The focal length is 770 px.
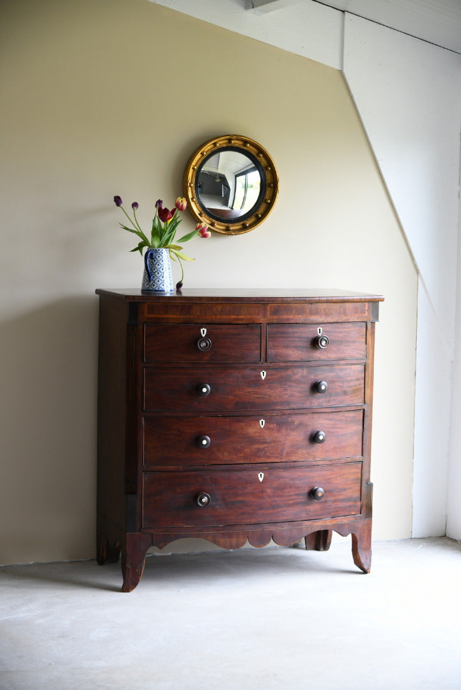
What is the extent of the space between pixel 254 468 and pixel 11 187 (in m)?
1.48

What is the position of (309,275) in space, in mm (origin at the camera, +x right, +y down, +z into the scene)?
(365, -320, 3551)

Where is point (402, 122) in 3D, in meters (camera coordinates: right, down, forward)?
(0.81, -1.04, 3.61)

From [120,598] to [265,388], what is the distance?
96cm

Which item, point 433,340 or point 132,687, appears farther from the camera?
point 433,340

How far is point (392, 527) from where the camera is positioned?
372 centimetres

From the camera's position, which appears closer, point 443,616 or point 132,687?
point 132,687

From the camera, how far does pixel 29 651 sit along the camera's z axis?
7.96 feet

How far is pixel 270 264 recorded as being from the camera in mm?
3484

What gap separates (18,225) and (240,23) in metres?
1.30

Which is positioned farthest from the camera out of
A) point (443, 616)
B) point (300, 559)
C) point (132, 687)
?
point (300, 559)

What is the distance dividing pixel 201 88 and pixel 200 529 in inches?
72.9

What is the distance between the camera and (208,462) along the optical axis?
2.91 metres

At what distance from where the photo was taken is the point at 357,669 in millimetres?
2377

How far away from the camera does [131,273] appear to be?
3.29m

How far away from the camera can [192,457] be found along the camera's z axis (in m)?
2.90

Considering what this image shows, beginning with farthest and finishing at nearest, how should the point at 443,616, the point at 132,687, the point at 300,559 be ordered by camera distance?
the point at 300,559 → the point at 443,616 → the point at 132,687

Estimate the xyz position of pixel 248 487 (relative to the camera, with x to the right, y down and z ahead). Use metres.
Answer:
(0.07, 0.55, 2.96)

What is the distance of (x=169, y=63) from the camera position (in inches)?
129

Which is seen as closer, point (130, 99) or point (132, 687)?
point (132, 687)

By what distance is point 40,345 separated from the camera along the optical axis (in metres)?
3.18

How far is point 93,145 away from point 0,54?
0.49 meters

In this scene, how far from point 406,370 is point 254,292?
1020mm
